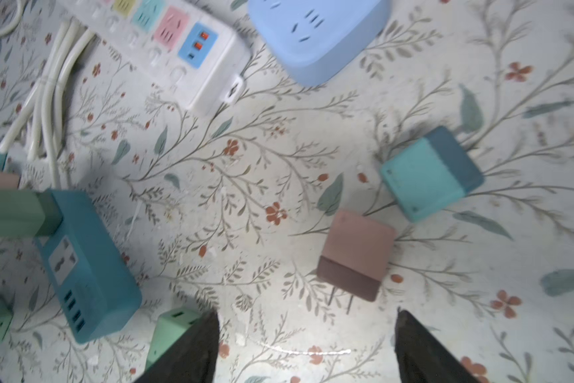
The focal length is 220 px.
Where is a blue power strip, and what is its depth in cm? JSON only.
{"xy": [96, 288], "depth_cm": 20.1}
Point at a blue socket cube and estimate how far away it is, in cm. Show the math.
Position in the image: (433, 173)
Edges: (411, 145), (449, 203)
Apparent size = √((449 − 411)² + (203 − 145)²) = 69 px
Actual size ≈ 3.9 cm
Distance from the camera = focal length × actual size / apparent size = 220 × 3.9 / 69 = 12.4 cm
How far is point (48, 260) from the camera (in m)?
0.23
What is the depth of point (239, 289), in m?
0.19
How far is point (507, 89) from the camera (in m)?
0.15
